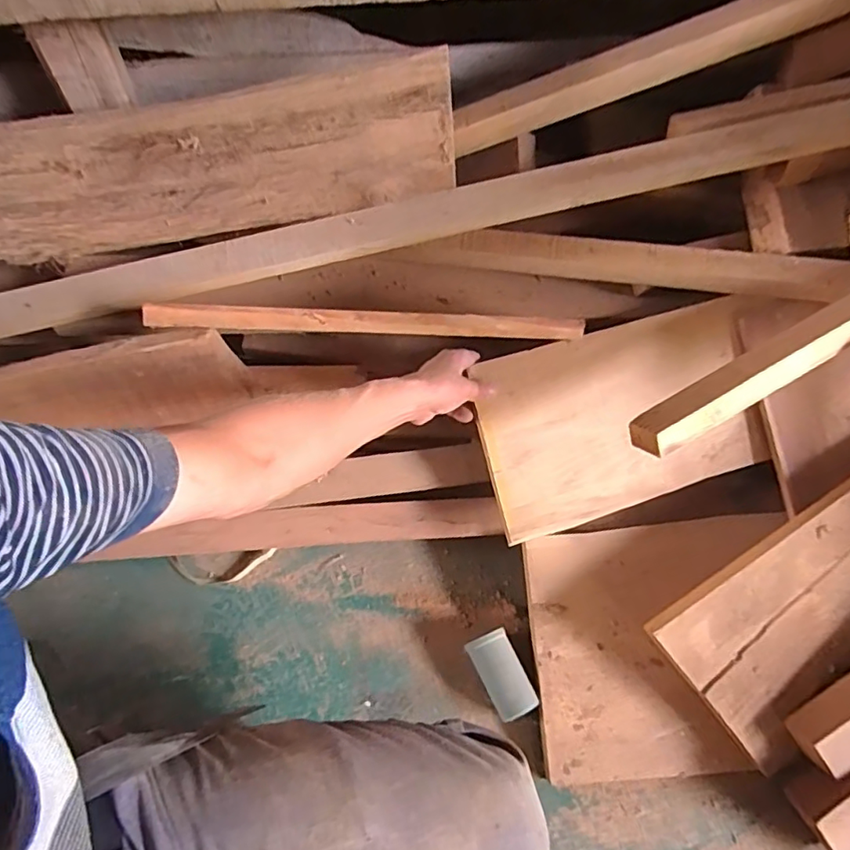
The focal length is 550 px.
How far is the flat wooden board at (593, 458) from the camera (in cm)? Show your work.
Edges: (493, 492), (759, 420)
Real size ≈ 35.6 cm
Size in pixels = √((759 − 493)² + (492 − 420)²) = 276 px
Distance = focal length × real size / size in pixels = 550 × 35.6 / 276 = 70.9 cm
